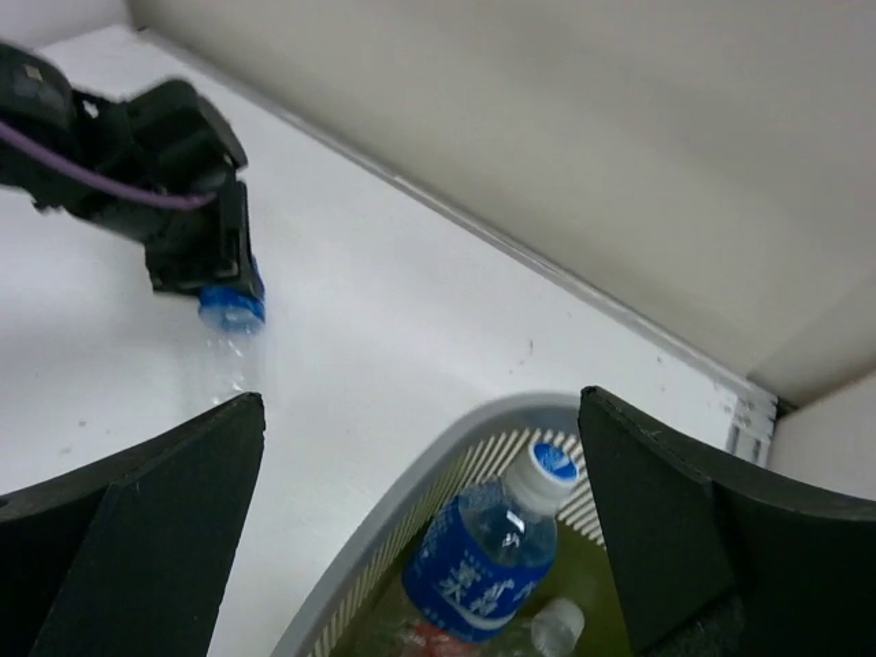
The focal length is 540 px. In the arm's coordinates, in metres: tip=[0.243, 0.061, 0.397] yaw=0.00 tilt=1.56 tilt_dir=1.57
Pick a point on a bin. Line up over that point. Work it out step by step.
Bin: at (482, 444)
Where the gripper would land: (376, 503)
Gap right in the image ≈ 0.049 m
Gap up in the image ≈ 0.039 m
Image right, in the arm's axes = (cos(yaw), sin(yaw)) = (cos(0.00), sin(0.00)) = (1.000, 0.000)
Image up, in the arm's axes = (-sin(yaw), cos(yaw)) = (0.000, 1.000)
Move = gap right · image right + gap up · image up = 0.049 · (1.000, 0.000) + 0.039 · (0.000, 1.000) = (0.049, 0.039) m
New position = tip + move = (0.243, 0.061) + (0.049, 0.039) = (0.292, 0.100) m
Distance to move = √(0.049² + 0.039²) = 0.063 m
Already lined up (within 0.02 m)? 0.063 ≥ 0.02, so no
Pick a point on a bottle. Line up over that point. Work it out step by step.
Bottle: at (233, 315)
Where the gripper would land: (376, 503)
Gap right in the image ≈ -0.117 m
Gap up in the image ≈ 0.252 m
Image right, in the arm's axes = (cos(yaw), sin(yaw)) = (cos(0.00), sin(0.00)) = (1.000, 0.000)
Image up, in the arm's axes = (-sin(yaw), cos(yaw)) = (0.000, 1.000)
Move = gap right · image right + gap up · image up = -0.117 · (1.000, 0.000) + 0.252 · (0.000, 1.000) = (-0.117, 0.252) m
New position = tip + move = (0.243, 0.061) + (-0.117, 0.252) = (0.126, 0.313) m
Distance to move = √((-0.117)² + 0.252²) = 0.278 m
Already lined up (within 0.02 m)? 0.278 ≥ 0.02, so no
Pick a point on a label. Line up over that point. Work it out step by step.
Label: at (467, 594)
Where the gripper would land: (376, 503)
Gap right in the image ≈ 0.059 m
Gap up in the image ≈ -0.011 m
Image right, in the arm's axes = (cos(yaw), sin(yaw)) = (cos(0.00), sin(0.00)) = (1.000, 0.000)
Image up, in the arm's axes = (-sin(yaw), cos(yaw)) = (0.000, 1.000)
Move = gap right · image right + gap up · image up = 0.059 · (1.000, 0.000) + (-0.011) · (0.000, 1.000) = (0.059, -0.011) m
New position = tip + move = (0.243, 0.061) + (0.059, -0.011) = (0.302, 0.050) m
Distance to move = √(0.059² + (-0.011)²) = 0.060 m
Already lined up (within 0.02 m)? 0.060 ≥ 0.02, so no
